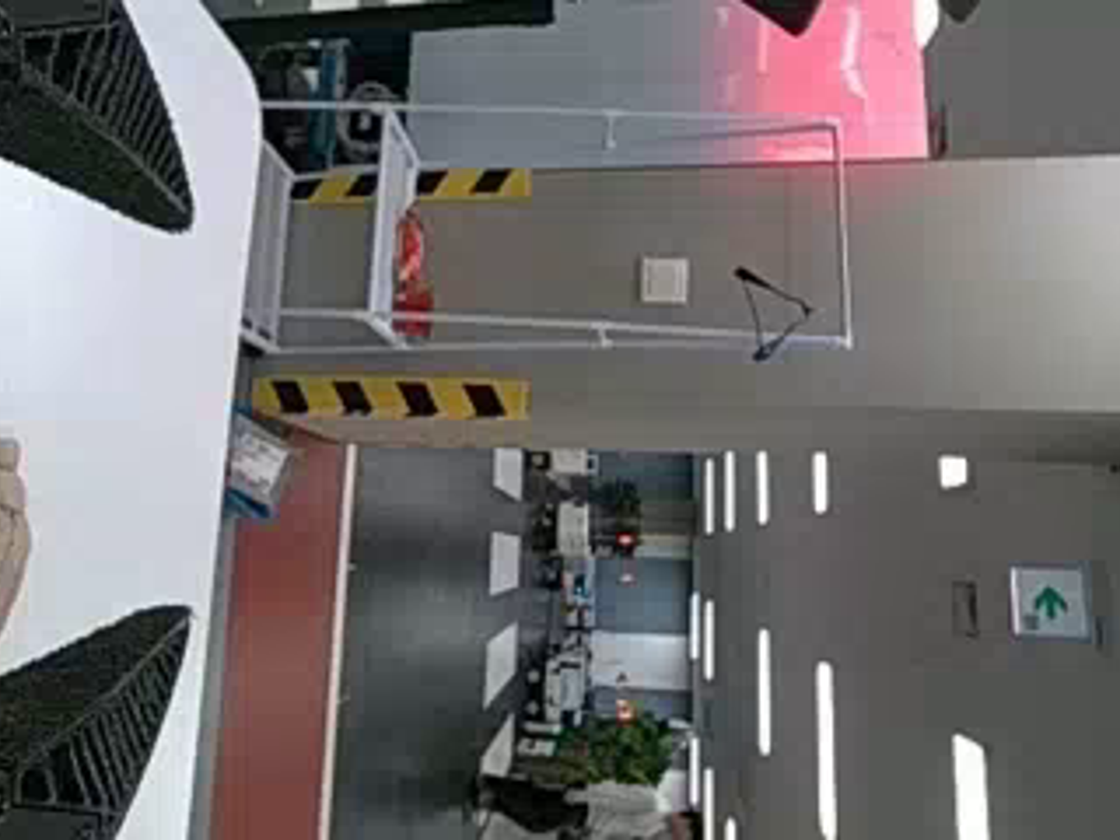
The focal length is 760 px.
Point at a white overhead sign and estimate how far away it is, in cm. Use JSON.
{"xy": [1048, 589], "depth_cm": 256.9}
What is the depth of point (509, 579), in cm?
765.4
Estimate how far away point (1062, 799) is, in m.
2.770
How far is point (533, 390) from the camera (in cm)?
204.7
